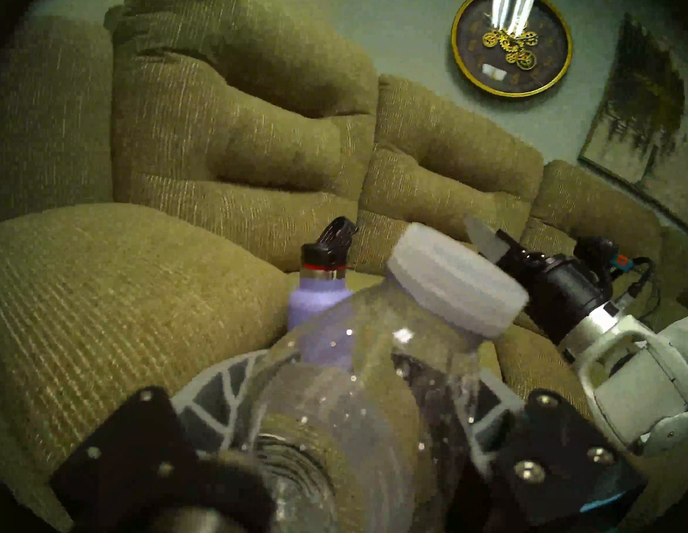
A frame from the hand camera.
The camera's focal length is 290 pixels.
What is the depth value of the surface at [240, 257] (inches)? Around 13.9 in
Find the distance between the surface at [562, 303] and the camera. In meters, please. Around 0.244 m
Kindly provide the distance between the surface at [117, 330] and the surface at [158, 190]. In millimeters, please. Around 383 mm
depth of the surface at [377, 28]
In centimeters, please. Around 139.1 cm
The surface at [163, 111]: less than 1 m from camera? Yep
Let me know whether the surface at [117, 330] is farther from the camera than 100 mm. Yep
